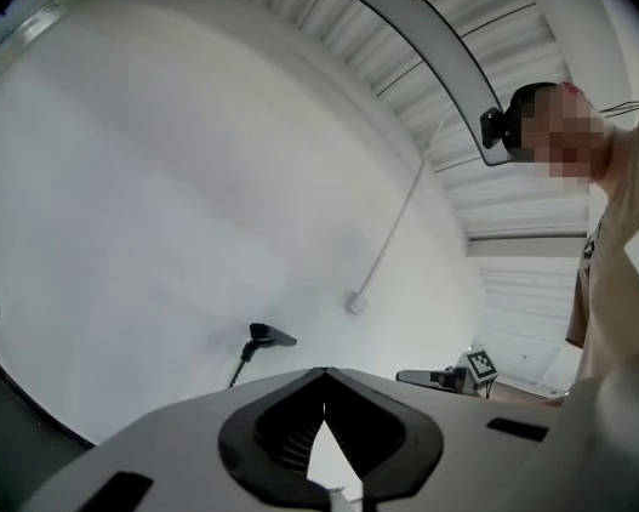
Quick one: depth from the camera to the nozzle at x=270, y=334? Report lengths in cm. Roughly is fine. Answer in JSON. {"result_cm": 48}
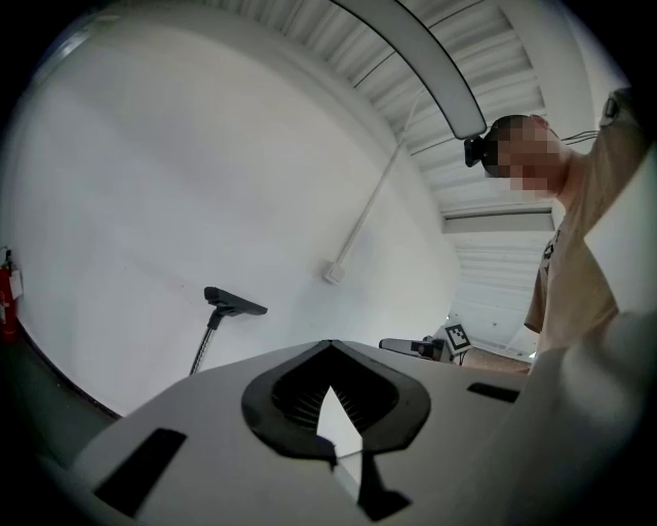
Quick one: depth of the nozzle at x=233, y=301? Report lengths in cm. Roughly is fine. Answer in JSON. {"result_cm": 41}
